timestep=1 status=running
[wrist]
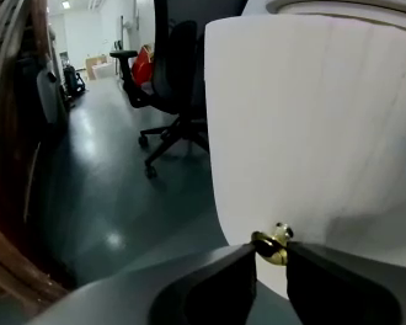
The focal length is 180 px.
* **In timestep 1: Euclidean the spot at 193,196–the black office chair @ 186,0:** 85.8 cm
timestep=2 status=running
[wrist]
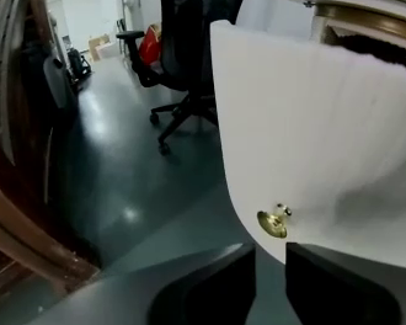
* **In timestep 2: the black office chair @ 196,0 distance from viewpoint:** 65.9 cm
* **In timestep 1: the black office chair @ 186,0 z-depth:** 62.2 cm
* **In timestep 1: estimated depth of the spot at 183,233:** 76.5 cm
